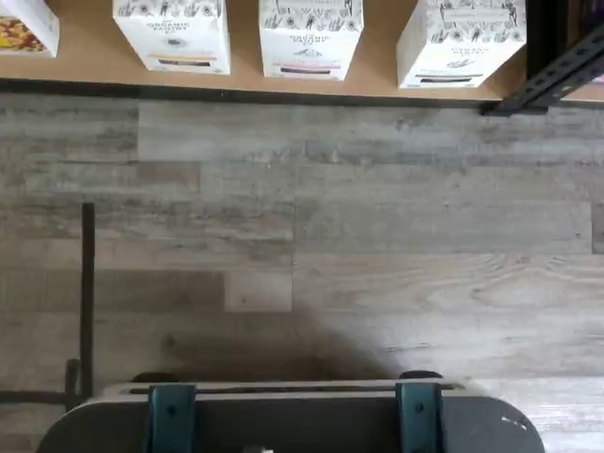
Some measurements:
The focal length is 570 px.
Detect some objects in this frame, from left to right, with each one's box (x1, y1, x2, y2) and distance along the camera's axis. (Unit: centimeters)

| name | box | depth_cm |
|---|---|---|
| white box | [113, 0, 230, 75] | 70.9 |
| white box | [260, 0, 363, 80] | 69.0 |
| white box | [396, 0, 527, 88] | 67.7 |
| black metal shelf post | [482, 0, 604, 116] | 73.9 |

